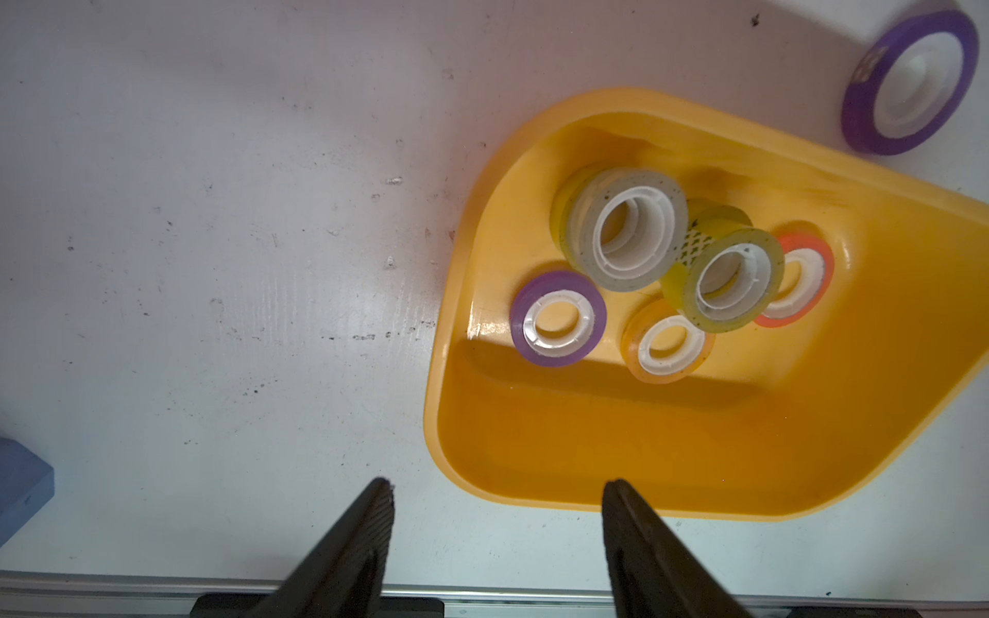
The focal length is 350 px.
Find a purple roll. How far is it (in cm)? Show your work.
Location: (561, 286)
Edges: (511, 334), (604, 303)
Size in pixels = sqrt((604 - 511)**2 + (334 - 303)**2) = 98 px
Real size ~ 5.3 cm
Depth = focal length * real size / size in pixels = 350 * 5.3 / 98 = 18.9 cm
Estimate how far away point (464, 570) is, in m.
0.299
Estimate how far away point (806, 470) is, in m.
0.203
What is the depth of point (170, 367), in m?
0.188
